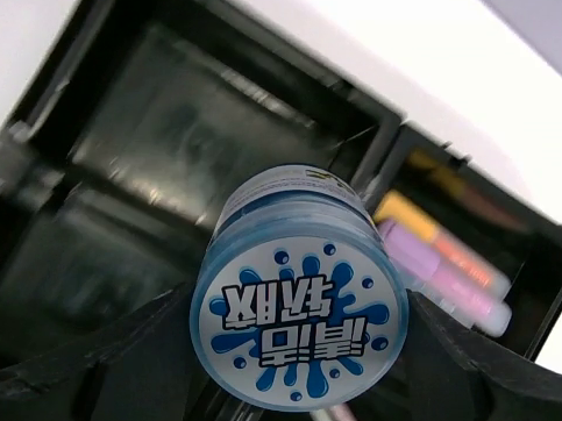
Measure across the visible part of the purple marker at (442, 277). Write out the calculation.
Physical size ≈ 2.3 cm
Endpoints: (433, 290), (453, 264)
Size in the image = √((453 - 433)² + (290 - 264)²) = 33 px
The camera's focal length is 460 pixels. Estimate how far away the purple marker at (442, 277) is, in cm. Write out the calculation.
Depth = focal length · physical size / size in the image = 460 · 2.3 / 33 = 32.1 cm
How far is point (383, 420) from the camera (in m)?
0.33
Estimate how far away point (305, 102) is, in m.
0.28
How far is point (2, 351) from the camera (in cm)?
27.8
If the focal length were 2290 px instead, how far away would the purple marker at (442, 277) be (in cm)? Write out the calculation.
Depth = focal length · physical size / size in the image = 2290 · 2.3 / 33 = 159.6 cm
